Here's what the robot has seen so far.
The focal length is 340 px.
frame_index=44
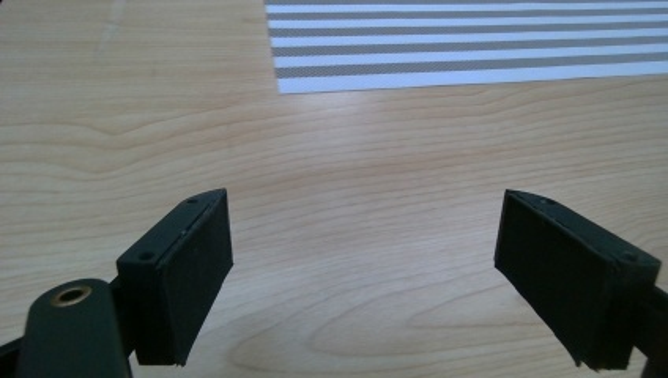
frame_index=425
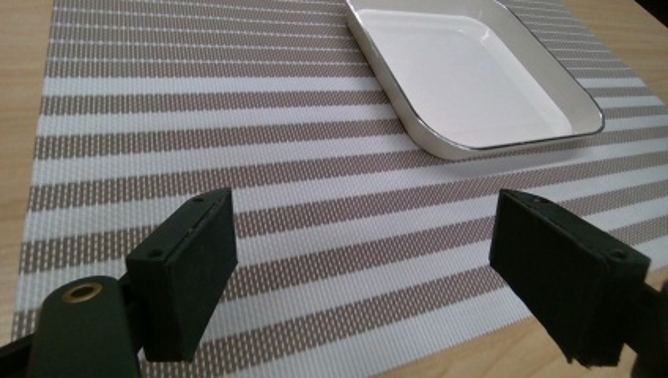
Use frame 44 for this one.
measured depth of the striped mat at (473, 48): 25.4 centimetres.
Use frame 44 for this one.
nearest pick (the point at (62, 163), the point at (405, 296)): The point at (405, 296).
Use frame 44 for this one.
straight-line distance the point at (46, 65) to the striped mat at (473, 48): 28.1 centimetres.
